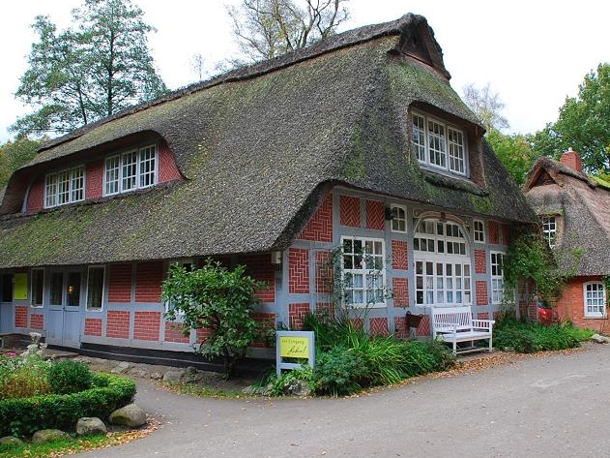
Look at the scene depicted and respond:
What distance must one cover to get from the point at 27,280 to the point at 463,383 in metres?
12.6

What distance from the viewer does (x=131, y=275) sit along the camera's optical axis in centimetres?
1429

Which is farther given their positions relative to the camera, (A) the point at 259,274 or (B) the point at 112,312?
(B) the point at 112,312

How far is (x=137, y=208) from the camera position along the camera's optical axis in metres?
14.7

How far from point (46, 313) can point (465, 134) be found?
1189 cm

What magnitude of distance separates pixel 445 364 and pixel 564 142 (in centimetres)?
3295

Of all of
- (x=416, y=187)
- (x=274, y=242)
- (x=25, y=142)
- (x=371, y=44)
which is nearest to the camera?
(x=274, y=242)

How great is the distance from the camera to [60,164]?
733 inches

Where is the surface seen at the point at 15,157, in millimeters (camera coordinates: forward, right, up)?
(30183, -13456, 3343)

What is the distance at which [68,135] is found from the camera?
896 inches

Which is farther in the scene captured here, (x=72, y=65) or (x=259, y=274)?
(x=72, y=65)

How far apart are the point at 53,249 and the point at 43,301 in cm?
221

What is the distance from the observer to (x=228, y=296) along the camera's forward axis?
10.6 meters

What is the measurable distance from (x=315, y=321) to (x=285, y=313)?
57cm

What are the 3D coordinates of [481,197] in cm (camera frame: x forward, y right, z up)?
(1530, 438, 79)

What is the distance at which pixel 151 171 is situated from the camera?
1582cm

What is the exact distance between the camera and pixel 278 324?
36.3 feet

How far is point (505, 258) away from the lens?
17.2 metres

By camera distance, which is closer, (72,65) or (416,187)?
(416,187)

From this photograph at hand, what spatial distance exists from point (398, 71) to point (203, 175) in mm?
5128

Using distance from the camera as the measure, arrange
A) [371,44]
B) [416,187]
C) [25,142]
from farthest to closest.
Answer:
[25,142] → [371,44] → [416,187]

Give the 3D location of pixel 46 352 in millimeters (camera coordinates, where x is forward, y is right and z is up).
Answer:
(15288, -6093, -2929)

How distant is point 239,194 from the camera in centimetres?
1217
